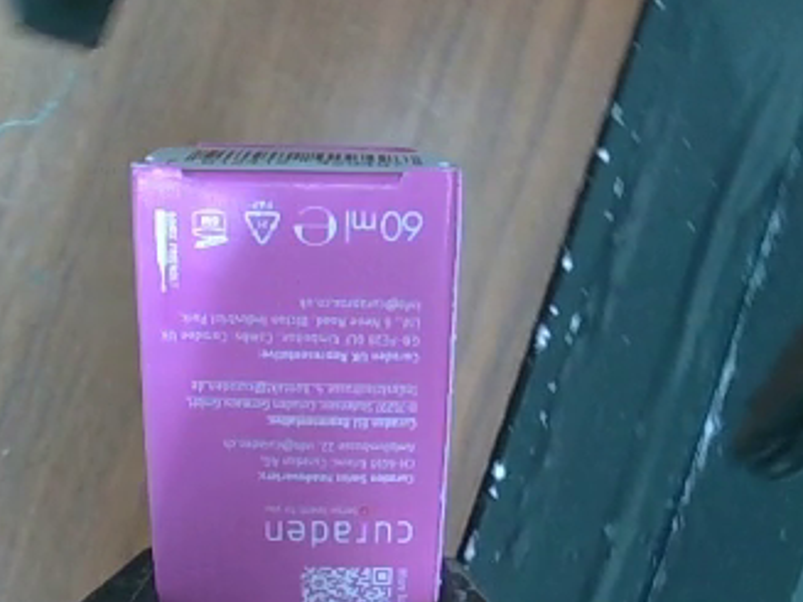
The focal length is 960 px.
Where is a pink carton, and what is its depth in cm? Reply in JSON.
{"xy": [293, 266], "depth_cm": 11.0}
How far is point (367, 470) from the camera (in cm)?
11.8
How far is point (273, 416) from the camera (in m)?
0.12
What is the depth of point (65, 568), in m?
0.26
